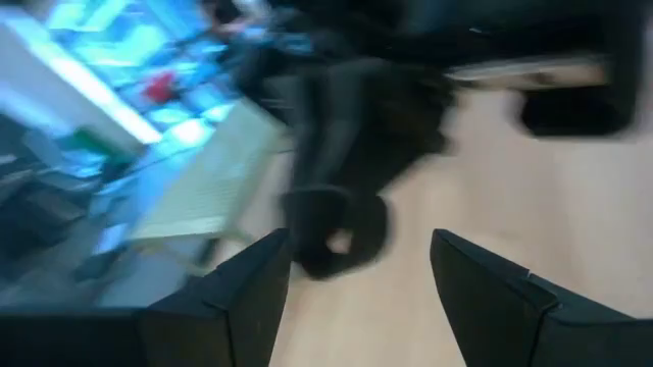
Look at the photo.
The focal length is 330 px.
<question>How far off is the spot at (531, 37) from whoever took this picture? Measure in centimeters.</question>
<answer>10 cm</answer>
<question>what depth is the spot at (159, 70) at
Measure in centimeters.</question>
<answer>339 cm</answer>
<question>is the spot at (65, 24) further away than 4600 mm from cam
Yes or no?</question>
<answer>no</answer>
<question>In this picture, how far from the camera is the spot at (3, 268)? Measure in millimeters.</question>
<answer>2603 mm</answer>
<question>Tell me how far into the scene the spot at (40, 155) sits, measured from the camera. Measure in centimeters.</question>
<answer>312 cm</answer>
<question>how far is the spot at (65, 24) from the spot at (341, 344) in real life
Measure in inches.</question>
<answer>162 in</answer>
